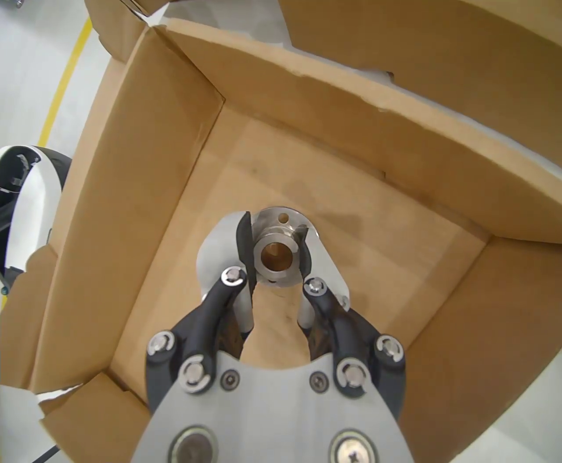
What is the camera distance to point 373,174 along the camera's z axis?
0.129 m

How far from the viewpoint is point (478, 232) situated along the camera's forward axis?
0.376 feet

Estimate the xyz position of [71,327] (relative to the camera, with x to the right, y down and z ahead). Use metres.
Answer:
(-0.166, 0.076, 0.160)

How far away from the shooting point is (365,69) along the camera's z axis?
12.9 centimetres

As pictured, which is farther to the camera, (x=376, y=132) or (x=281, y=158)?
(x=281, y=158)

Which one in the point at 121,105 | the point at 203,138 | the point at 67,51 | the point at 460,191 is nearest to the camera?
the point at 460,191

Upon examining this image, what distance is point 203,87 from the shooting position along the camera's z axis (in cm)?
13.9

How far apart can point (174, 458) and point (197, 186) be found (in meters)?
0.160

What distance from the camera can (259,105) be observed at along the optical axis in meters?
0.134

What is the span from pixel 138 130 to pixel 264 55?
0.092m

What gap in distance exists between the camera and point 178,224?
0.581 ft

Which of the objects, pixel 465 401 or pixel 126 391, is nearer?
pixel 465 401

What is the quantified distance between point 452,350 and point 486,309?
0.027 m

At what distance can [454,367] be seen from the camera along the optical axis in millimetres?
97

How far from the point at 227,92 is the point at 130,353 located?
25.1 cm

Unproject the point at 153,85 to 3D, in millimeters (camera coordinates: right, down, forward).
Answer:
(-71, -88, 119)

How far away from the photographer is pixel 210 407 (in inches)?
2.09

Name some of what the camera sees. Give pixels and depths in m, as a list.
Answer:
- box (132, 219): 0.154 m
